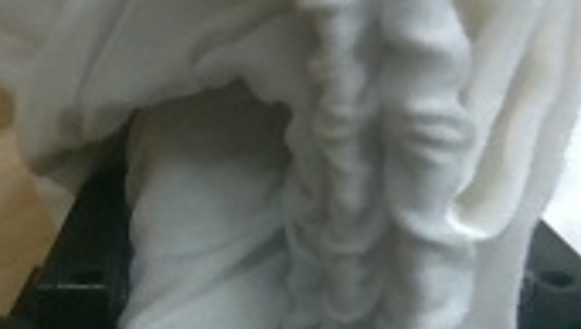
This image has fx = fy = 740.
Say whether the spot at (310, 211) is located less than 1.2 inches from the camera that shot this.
Nope.
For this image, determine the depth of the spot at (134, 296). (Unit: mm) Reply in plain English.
In camera coordinates, the spot at (134, 296) has a depth of 78 millimetres.
